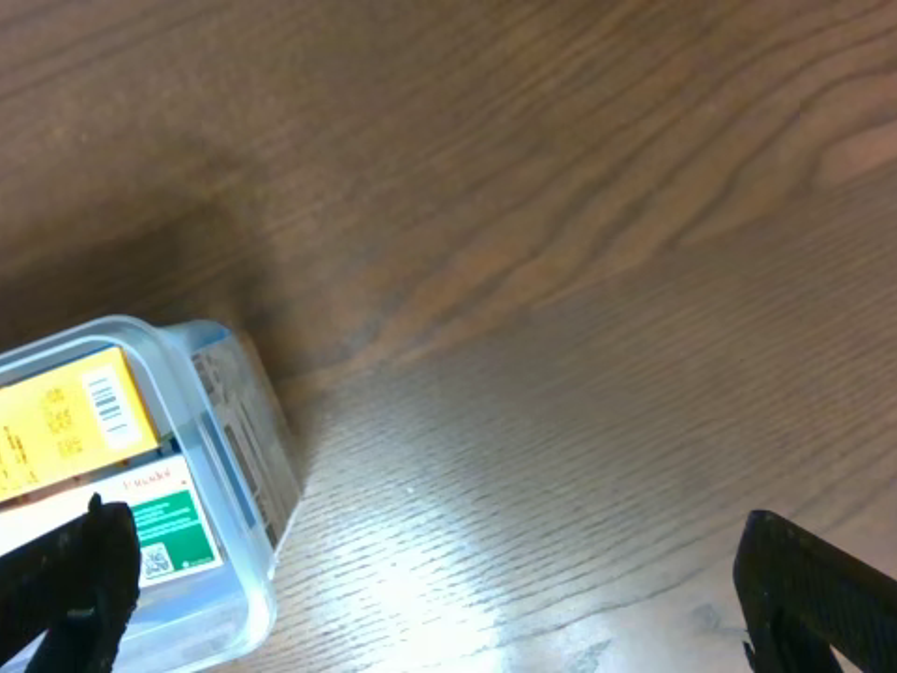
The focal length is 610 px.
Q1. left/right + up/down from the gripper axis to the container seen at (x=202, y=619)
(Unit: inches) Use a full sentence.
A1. The alignment correction needed for the container seen at (x=202, y=619) in the gripper's frame is 3.9 in to the left and 5.7 in down.

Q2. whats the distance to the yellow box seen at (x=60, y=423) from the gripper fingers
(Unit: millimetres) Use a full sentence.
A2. The Euclidean distance from the gripper fingertips to the yellow box seen at (x=60, y=423) is 184 mm.

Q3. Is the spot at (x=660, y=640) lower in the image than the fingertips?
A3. Yes.

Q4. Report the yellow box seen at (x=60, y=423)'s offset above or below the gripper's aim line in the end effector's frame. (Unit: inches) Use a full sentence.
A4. In the end effector's frame, the vertical correction needed to align with the yellow box seen at (x=60, y=423) is 1.9 in down.

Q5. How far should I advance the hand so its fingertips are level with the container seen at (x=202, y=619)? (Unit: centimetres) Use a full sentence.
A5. The fingertips would come level with the container seen at (x=202, y=619) after a forward move of 10.9 cm.

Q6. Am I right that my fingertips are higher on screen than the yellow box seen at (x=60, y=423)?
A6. No.

